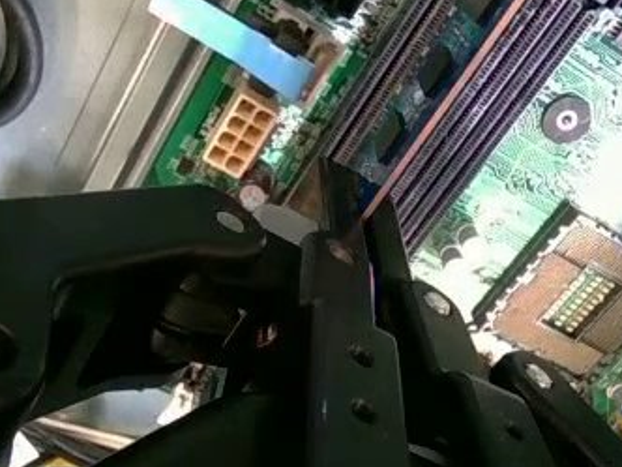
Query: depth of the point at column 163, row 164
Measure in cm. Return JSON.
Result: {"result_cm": 18.1}
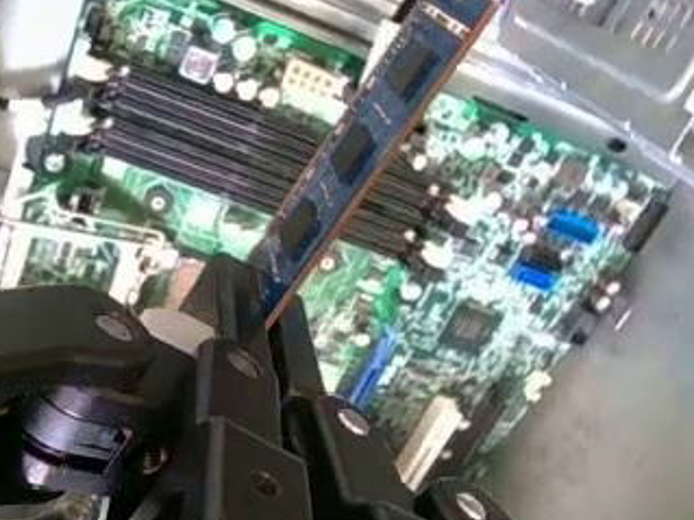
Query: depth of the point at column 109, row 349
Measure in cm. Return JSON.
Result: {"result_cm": 10.3}
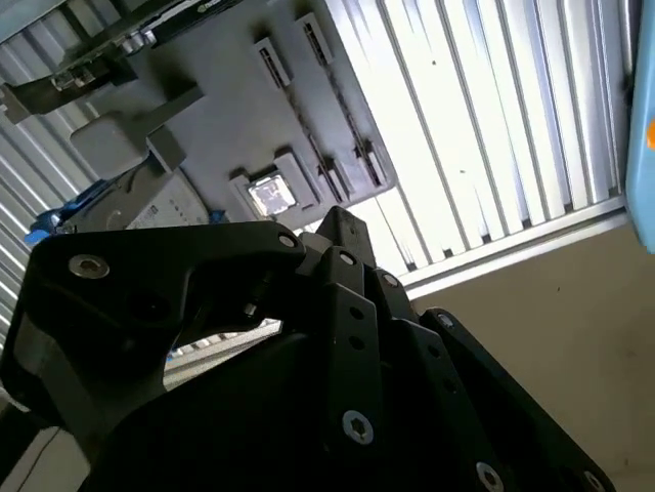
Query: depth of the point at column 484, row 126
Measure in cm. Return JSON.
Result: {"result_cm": 34.6}
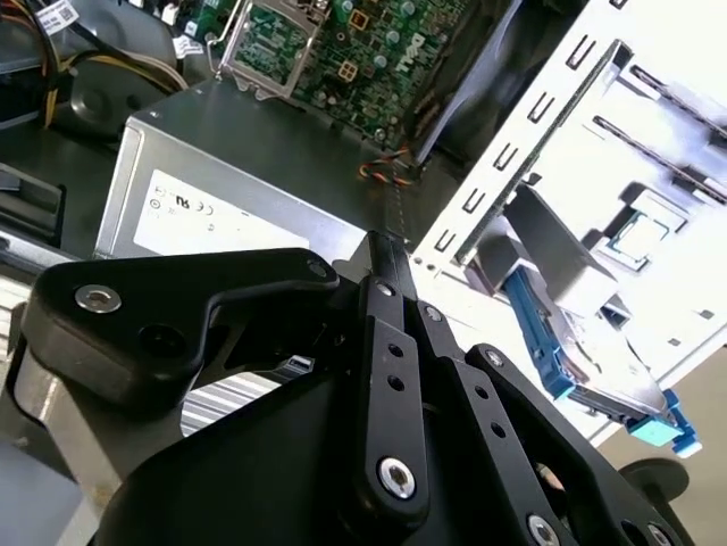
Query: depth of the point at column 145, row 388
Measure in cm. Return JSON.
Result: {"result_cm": 6.4}
